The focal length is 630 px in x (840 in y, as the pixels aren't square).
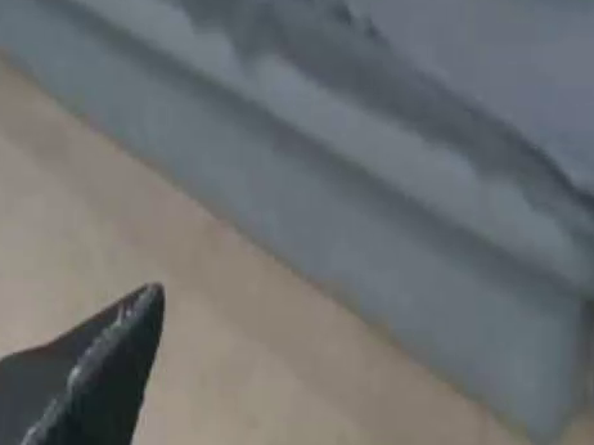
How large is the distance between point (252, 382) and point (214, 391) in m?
0.045

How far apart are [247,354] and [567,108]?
16.38 inches

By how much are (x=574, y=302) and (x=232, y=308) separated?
1.405ft

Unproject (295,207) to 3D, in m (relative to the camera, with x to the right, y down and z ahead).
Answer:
(0.001, -0.011, 0.823)

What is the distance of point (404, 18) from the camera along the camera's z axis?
68.2 centimetres

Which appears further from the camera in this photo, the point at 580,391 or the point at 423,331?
the point at 423,331

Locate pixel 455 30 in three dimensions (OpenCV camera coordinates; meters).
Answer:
(0.168, -0.148, 0.668)

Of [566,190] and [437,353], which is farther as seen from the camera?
[437,353]

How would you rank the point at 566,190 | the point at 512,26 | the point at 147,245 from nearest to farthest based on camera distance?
the point at 566,190 < the point at 512,26 < the point at 147,245

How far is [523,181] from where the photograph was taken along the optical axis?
21.88 inches

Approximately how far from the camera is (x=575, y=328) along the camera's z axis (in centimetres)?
56.8

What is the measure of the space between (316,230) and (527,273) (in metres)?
0.293

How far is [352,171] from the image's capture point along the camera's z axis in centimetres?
72.4

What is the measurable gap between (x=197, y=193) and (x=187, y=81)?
13.7 cm

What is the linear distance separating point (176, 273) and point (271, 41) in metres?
0.281

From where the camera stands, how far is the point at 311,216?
2.633ft

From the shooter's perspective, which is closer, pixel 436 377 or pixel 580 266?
pixel 580 266

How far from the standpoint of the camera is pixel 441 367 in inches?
28.48

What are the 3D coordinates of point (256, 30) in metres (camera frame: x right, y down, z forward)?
(-0.042, -0.161, 0.751)

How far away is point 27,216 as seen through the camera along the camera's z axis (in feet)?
3.171

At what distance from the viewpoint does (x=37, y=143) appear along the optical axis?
1.111 metres

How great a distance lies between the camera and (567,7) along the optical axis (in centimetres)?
72.4

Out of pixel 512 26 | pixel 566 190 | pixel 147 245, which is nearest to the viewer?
pixel 566 190
